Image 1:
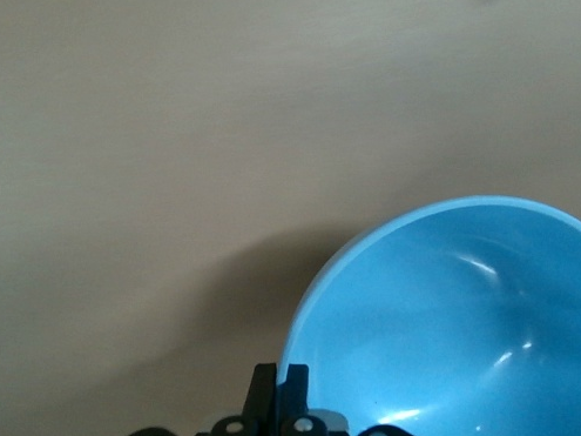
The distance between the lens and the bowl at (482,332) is 7.3 inches.
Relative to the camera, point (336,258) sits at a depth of 5.9 inches.
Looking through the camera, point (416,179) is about 9.4 inches away.
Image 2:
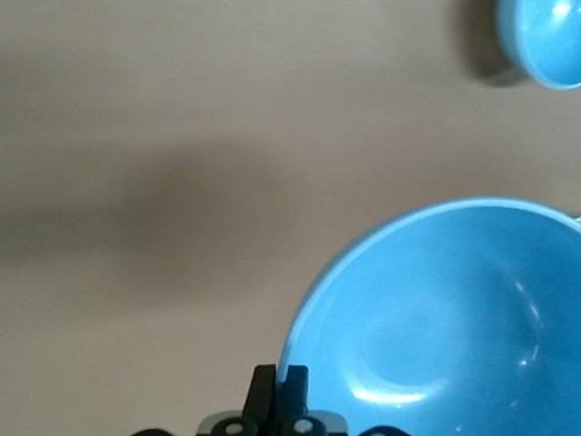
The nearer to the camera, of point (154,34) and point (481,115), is point (154,34).
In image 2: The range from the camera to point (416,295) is 7.3 inches.
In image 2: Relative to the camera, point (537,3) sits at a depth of 15.3 inches.
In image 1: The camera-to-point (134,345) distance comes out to 8.3 inches.
